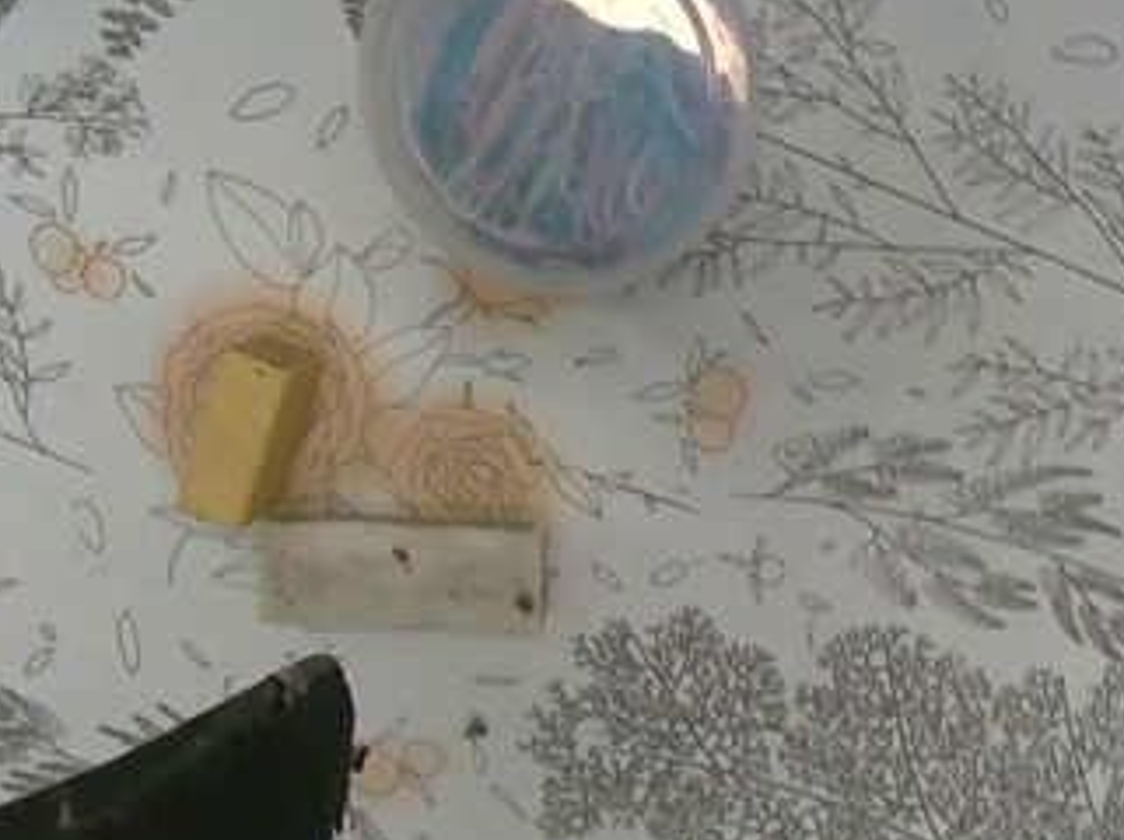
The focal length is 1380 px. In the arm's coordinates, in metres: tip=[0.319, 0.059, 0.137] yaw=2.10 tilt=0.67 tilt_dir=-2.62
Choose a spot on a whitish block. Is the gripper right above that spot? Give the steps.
Whitish block: pixel (330, 579)
Where the gripper would land: (751, 482)
Gap right in the image ≈ -0.081 m
Gap up in the image ≈ -0.018 m
Image right, in the arm's axes = (cos(yaw), sin(yaw)) = (cos(2.10), sin(2.10)) = (-0.505, 0.863)
Image up, in the arm's axes = (-sin(yaw), cos(yaw)) = (-0.863, -0.505)
Move = gap right · image right + gap up · image up = -0.081 · (-0.505, 0.863) + (-0.018) · (-0.863, -0.505) = (0.056, -0.061) m
Target = tip + move = (0.319, 0.059) + (0.056, -0.061) = (0.375, -0.002) m
Length of the move = √(0.056² + (-0.061)²) = 0.083 m
Lined up (within 0.02 m)? 0.083 ≥ 0.02, so no
